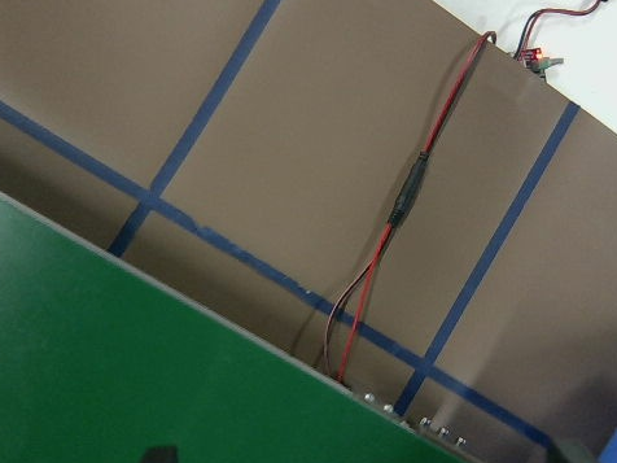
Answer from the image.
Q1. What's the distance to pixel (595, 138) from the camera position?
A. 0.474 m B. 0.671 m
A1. A. 0.474 m

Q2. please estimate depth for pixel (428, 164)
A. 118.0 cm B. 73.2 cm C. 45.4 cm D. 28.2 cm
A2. C. 45.4 cm

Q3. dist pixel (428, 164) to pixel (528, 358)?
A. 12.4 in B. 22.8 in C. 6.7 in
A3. C. 6.7 in

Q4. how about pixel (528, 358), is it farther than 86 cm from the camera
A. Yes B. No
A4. B. No

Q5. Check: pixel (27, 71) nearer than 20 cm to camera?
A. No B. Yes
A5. A. No

